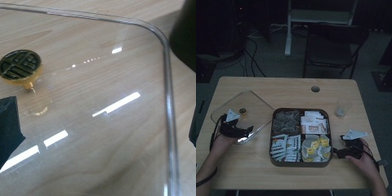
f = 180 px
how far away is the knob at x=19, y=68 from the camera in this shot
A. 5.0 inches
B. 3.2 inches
A.
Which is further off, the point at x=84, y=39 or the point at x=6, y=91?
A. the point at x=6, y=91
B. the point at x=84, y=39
B.
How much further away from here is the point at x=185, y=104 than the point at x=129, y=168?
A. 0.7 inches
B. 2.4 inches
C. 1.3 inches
C.
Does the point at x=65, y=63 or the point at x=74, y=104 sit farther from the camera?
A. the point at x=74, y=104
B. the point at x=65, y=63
B.
